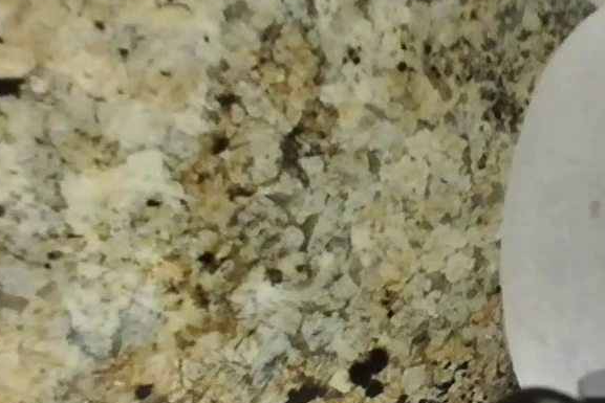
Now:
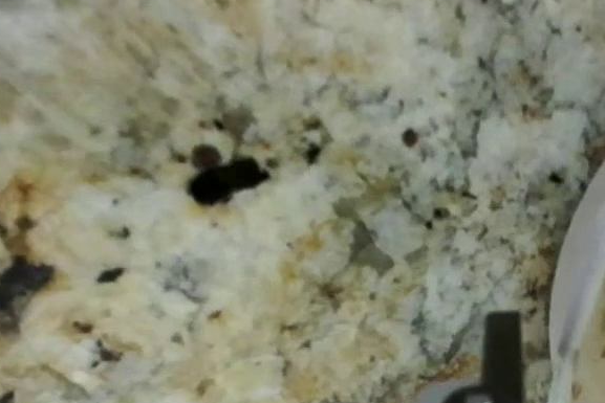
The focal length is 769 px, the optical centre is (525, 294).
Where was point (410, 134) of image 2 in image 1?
out of view
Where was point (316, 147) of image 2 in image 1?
out of view
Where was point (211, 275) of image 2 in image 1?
out of view
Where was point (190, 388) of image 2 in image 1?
out of view
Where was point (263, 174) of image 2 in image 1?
out of view
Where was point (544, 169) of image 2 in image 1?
[136, 194]
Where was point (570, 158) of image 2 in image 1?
[159, 180]
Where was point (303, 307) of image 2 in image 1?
out of view
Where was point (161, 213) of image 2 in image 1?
out of view
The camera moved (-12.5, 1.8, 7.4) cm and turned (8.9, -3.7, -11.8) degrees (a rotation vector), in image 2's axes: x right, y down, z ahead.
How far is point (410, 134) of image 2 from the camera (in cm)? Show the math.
Match in image 1: out of view, so can't triangulate
Depth ≈ 19.9 cm
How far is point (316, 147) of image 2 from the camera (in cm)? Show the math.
Match in image 1: out of view, so can't triangulate
Depth ≈ 18.8 cm
